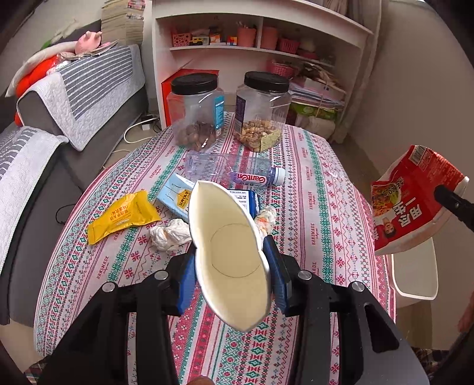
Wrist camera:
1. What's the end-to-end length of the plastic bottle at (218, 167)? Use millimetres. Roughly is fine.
I'd put the plastic bottle at (218, 167) at 182 mm.
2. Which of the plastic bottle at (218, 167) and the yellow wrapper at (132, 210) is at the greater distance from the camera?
Farther: the plastic bottle
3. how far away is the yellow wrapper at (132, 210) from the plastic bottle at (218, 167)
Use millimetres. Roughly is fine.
Roughly 166 mm.
